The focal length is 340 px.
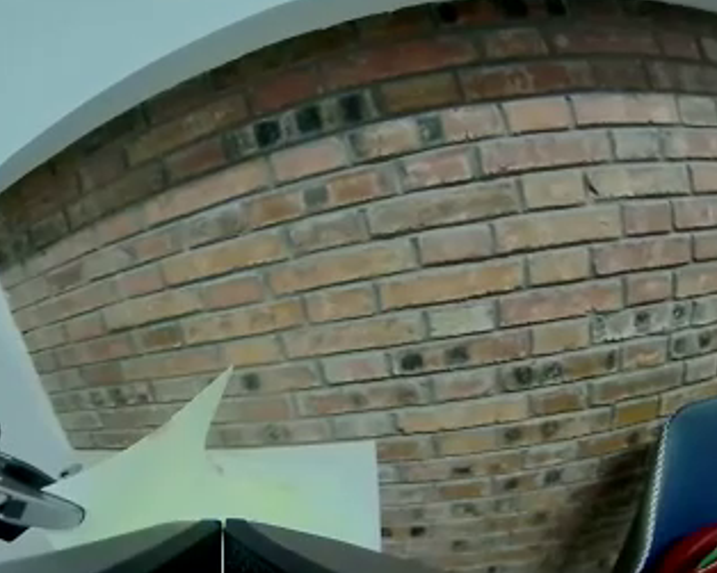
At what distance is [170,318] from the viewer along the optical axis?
57.5 cm

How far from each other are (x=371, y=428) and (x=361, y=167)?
17.57 inches

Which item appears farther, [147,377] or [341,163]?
[147,377]

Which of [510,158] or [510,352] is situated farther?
[510,352]

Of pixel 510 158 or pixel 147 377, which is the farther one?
pixel 147 377

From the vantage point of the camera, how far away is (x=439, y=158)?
54.5 cm

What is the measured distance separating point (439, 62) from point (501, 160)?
169mm

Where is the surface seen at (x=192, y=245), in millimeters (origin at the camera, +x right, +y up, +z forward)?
(-278, 81, 553)

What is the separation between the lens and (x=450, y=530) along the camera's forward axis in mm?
678

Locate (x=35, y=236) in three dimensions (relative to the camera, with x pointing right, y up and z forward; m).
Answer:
(-0.666, 0.147, 0.528)

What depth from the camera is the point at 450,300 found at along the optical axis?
58.5 centimetres

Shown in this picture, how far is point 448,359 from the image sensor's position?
1.972ft

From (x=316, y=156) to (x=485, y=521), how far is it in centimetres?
79.2

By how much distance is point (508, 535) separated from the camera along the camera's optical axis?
0.685 metres

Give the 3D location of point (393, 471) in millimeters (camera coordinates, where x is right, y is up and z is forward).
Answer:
(89, -357, 643)

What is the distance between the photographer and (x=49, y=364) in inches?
22.88

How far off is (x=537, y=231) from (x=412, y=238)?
0.662 ft

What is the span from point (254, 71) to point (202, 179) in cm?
19.3

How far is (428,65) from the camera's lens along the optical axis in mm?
519

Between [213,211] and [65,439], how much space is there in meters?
0.746

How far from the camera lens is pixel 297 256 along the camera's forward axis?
1.855ft
